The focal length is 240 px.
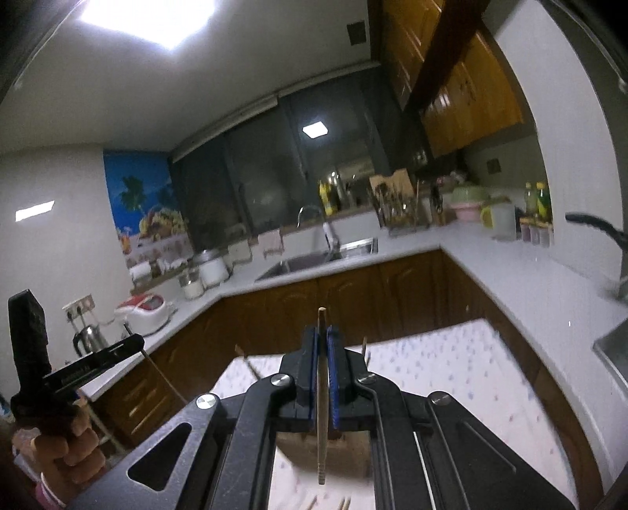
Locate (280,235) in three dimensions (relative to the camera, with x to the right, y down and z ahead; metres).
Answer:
(-0.314, -0.271, 1.928)

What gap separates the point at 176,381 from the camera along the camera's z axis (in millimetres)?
1035

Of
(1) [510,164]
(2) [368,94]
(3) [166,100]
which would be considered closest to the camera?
(1) [510,164]

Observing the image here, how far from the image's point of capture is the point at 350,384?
7.7cm

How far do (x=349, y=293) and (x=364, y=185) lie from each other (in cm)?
90.3

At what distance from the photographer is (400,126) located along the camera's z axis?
1.63m

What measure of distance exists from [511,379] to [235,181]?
235.0cm

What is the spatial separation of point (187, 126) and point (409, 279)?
2.26 metres

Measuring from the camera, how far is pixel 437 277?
1.23 m

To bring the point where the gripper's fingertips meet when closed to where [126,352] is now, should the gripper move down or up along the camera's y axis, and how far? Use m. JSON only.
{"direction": "down", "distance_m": 0.048}

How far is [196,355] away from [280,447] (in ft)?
3.85

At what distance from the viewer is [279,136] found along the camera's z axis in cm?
188.0

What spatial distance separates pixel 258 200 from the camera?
6.864ft

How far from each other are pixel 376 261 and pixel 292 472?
1.10 m

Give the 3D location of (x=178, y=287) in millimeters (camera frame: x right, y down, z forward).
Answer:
(-1194, 156, 1802)

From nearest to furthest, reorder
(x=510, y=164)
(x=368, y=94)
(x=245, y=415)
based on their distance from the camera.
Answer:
(x=245, y=415) < (x=510, y=164) < (x=368, y=94)

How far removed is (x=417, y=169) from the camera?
65.92 inches

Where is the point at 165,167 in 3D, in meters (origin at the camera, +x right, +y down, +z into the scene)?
(-1.613, -1.066, 2.000)

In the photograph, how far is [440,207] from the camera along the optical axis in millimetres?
1424

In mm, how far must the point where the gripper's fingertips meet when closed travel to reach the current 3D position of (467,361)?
466

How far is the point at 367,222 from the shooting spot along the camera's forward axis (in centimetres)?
174.9

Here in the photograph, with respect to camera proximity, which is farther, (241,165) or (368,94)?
(241,165)

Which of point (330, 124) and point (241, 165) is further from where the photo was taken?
point (241, 165)

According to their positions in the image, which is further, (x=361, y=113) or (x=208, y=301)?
(x=361, y=113)

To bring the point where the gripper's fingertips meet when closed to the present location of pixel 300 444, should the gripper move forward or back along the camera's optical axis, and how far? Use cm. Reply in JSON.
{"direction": "forward", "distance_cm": 14.4}

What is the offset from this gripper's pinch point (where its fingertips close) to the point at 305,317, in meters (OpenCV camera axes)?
(-0.089, 0.268, 1.353)

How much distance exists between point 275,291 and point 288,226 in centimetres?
65.7
